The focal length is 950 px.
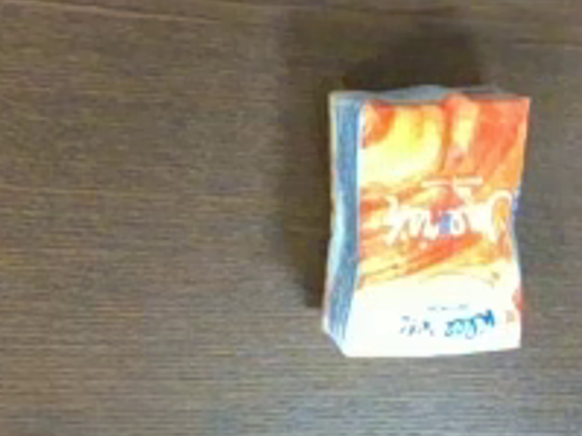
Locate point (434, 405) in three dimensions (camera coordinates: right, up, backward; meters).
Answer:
(0.045, -0.061, -0.324)

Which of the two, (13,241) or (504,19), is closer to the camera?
(13,241)

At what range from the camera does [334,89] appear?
29.5 cm

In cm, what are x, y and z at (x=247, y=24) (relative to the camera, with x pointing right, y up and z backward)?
(-1.4, 5.7, -28.5)

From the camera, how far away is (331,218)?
11.94 inches

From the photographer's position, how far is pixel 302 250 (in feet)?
0.994

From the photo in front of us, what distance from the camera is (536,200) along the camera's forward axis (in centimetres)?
31.7

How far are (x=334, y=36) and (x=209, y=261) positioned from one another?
0.255ft

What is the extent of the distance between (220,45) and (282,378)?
10.7cm

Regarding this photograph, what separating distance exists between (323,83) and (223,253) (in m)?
0.060

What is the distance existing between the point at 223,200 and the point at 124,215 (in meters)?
0.031

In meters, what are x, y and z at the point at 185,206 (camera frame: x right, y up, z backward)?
(-0.033, 0.004, -0.292)

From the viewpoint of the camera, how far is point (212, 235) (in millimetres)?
295

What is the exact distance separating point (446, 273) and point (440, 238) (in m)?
0.010

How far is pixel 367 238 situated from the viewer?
0.274 meters

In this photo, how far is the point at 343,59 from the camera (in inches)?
11.57

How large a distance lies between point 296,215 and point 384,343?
1.89 inches

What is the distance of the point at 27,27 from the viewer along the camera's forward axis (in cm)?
27.0

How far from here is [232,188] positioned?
0.294m
